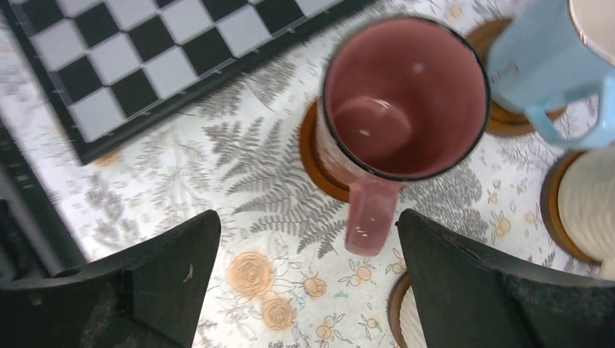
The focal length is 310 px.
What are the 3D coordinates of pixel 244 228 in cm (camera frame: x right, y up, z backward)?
(-5.8, -4.5, -27.7)

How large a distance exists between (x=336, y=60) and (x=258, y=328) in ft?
0.746

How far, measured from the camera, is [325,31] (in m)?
0.291

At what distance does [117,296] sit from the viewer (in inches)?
2.81

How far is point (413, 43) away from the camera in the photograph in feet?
0.574

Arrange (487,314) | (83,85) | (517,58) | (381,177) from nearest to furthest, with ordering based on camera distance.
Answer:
(487,314) < (381,177) < (517,58) < (83,85)

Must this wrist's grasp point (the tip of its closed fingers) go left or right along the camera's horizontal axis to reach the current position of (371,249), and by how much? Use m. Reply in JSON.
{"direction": "right", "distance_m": 0.033}

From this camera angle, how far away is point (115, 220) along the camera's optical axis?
0.914 feet

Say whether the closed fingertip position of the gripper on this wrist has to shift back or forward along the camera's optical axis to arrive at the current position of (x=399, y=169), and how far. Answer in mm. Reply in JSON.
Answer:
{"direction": "forward", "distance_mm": 99}

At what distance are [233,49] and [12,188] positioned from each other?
0.237m

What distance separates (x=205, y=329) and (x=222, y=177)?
0.437 ft

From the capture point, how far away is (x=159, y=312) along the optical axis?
0.299 ft

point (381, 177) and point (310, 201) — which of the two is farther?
point (310, 201)

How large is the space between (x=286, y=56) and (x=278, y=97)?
0.129ft

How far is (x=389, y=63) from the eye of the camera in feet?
0.671

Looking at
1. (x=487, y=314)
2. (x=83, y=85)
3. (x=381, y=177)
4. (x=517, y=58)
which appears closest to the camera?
(x=487, y=314)

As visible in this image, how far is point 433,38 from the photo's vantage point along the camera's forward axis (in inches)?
6.50

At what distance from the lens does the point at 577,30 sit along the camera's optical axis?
166 mm

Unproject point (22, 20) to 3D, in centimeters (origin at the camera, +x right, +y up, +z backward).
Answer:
(-25.2, 13.7, -27.2)

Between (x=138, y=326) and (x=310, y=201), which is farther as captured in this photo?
(x=310, y=201)

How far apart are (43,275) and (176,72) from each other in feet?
0.701

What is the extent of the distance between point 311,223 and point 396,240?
0.250 ft

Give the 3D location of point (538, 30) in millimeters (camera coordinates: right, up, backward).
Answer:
(140, 91, -190)

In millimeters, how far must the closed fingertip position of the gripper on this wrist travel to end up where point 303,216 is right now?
130

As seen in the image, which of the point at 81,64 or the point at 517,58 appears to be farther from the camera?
the point at 81,64

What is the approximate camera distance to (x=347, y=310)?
0.271 meters

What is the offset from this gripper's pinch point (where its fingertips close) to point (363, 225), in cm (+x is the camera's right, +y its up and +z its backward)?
(2.8, -0.6, -1.3)
